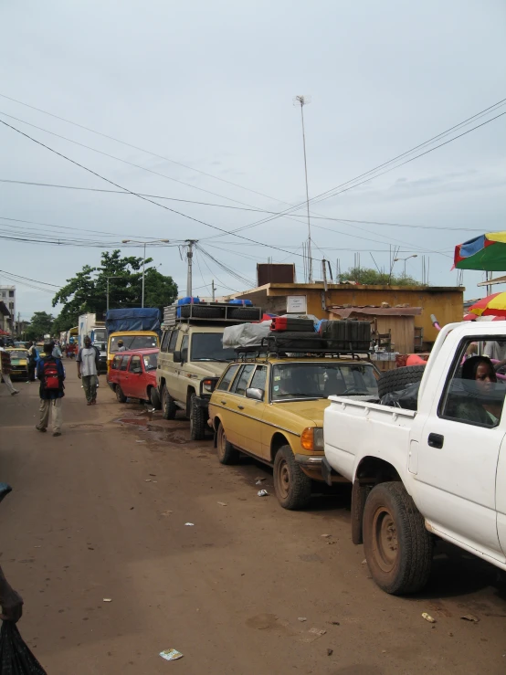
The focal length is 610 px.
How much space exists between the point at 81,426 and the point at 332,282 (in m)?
13.7

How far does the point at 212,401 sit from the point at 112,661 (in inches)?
239

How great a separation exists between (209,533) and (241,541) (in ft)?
1.26

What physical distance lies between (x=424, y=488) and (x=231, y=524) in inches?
111

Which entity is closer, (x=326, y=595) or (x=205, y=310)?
(x=326, y=595)

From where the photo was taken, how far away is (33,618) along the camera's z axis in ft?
13.6

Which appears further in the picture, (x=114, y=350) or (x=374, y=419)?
(x=114, y=350)

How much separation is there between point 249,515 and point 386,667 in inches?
126

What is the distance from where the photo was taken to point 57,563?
205 inches

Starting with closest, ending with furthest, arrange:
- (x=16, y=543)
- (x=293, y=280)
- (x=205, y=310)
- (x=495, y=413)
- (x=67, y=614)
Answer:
(x=495, y=413) → (x=67, y=614) → (x=16, y=543) → (x=205, y=310) → (x=293, y=280)

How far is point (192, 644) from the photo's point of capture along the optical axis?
3.82m

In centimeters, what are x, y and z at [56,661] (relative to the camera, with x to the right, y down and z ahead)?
(-116, 191, 361)

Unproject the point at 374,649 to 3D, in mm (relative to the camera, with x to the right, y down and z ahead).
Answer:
(733, 1893, 3723)

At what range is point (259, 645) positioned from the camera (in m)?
3.79

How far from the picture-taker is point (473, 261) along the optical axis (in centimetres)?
835

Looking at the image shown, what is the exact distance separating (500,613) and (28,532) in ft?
14.1

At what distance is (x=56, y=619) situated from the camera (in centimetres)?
415

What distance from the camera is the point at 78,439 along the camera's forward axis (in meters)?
11.7

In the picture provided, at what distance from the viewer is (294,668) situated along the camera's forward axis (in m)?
3.54

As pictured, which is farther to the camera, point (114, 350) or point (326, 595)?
point (114, 350)

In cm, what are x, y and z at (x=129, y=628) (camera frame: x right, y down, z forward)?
(-81, 190, 402)

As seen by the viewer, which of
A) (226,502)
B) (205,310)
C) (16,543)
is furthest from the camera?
(205,310)

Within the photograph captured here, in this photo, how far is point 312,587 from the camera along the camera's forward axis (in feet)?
15.4
